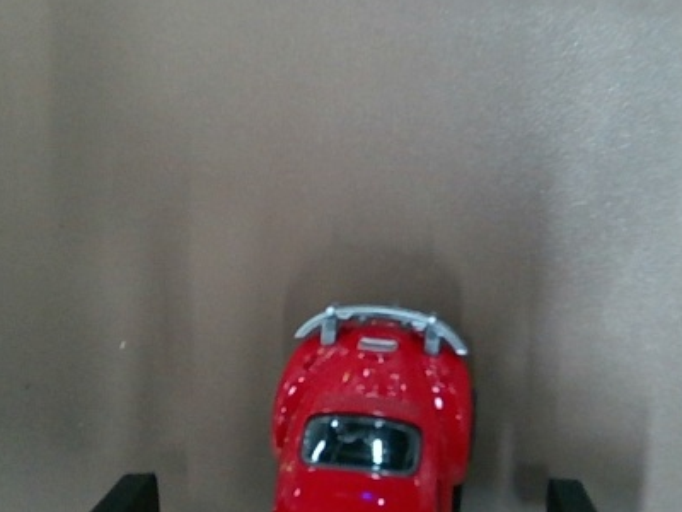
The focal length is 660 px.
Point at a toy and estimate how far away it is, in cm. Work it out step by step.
Pixel: (370, 436)
Edges: (278, 482), (459, 489)
Span in the image = √((459 - 278)² + (489 - 482)²) = 181 px
Physical span ≈ 3.8 cm
Distance = focal length · physical span / span in the image = 660 · 3.8 / 181 = 13.9 cm
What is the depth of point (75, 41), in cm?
16.2
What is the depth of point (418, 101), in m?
0.155
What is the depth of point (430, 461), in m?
0.128
